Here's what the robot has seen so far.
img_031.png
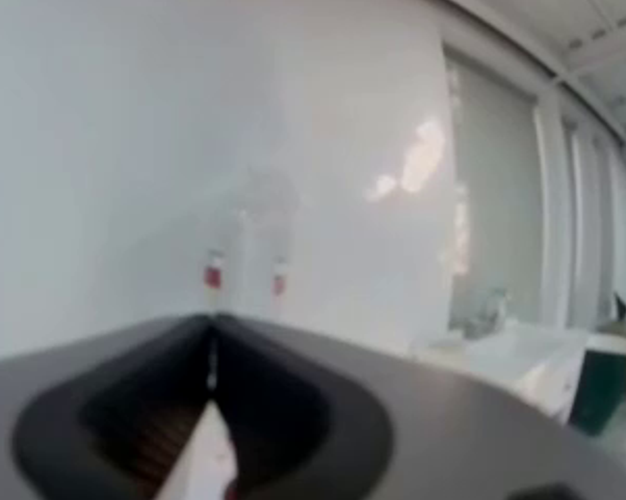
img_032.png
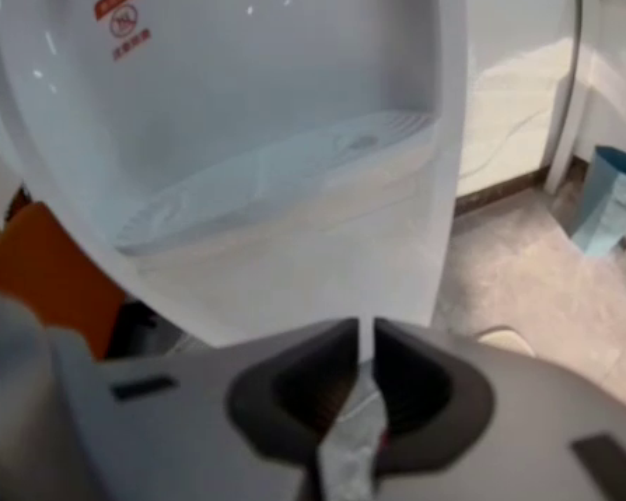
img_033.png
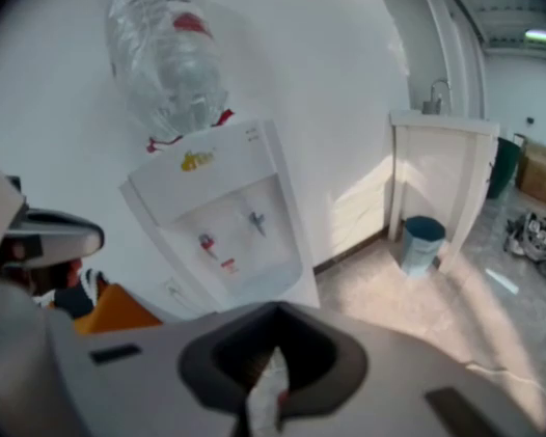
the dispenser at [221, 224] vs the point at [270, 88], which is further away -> point at [270, 88]
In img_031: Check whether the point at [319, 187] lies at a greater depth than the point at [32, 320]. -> yes
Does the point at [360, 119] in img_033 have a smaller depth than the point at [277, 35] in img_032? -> no
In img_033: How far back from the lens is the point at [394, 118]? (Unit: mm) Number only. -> 602
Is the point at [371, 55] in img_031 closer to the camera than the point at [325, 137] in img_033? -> no
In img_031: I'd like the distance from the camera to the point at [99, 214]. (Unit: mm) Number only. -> 823
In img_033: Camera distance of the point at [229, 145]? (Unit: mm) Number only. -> 242
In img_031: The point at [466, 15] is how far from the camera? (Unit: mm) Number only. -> 1806
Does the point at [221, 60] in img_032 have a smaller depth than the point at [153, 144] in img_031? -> yes
